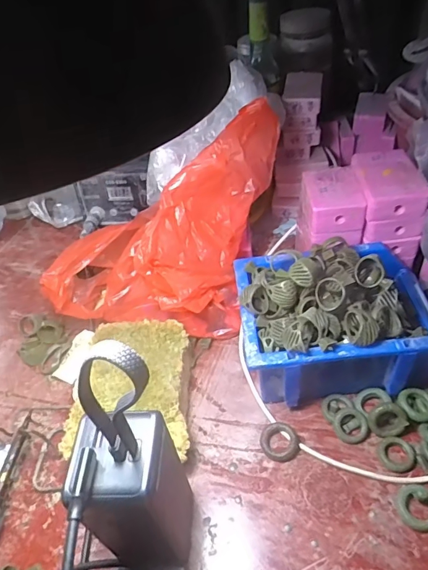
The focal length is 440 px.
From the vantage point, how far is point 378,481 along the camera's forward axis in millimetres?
340

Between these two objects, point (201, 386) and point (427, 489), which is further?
point (201, 386)

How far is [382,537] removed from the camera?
1.033 ft

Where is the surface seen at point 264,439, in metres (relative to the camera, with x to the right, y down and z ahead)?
(0.042, 0.130, 0.366)

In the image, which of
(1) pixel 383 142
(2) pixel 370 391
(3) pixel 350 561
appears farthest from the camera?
(1) pixel 383 142

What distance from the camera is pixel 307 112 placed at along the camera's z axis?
520 mm

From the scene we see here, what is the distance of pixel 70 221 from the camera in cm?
58.9

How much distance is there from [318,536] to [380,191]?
0.284 metres

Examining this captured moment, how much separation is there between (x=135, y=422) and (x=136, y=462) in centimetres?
2.2

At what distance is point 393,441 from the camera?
0.358 metres

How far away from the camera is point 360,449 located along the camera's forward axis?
0.361 metres

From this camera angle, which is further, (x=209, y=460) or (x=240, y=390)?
(x=240, y=390)

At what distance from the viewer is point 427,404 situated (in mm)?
370

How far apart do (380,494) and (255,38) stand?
52.1 cm

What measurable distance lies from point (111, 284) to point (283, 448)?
23.3cm

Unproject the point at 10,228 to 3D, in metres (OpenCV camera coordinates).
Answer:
(-0.297, -0.083, 0.637)

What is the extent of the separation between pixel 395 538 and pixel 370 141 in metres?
0.494

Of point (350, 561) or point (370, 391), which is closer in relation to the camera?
point (350, 561)

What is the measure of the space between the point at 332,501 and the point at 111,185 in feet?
1.390

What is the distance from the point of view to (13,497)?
0.358m

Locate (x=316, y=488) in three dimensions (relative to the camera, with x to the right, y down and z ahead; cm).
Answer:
(8.1, 16.0, 34.2)

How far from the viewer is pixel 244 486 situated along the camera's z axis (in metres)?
0.348

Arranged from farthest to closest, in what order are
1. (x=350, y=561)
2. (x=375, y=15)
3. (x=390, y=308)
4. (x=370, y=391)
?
(x=375, y=15)
(x=370, y=391)
(x=390, y=308)
(x=350, y=561)
